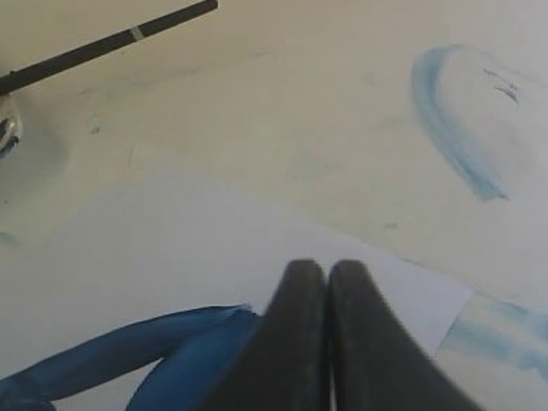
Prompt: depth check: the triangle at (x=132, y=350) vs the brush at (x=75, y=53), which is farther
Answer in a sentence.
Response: The brush is farther.

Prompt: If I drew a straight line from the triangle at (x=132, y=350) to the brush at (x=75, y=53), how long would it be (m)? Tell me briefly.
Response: 0.228 m or so.

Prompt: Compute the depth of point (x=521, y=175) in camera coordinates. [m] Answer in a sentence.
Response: It's 0.366 m away.

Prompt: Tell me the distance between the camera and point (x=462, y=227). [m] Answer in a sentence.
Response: The depth is 0.346 m.

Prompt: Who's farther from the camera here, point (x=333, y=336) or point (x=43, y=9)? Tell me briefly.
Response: Farther: point (x=43, y=9)

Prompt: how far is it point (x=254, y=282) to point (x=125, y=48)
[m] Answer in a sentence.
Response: It's about 0.274 m.

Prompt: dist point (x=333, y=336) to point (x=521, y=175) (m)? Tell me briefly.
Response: About 0.298 m apart.

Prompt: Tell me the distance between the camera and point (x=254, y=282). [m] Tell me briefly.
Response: 0.340 m, roughly.

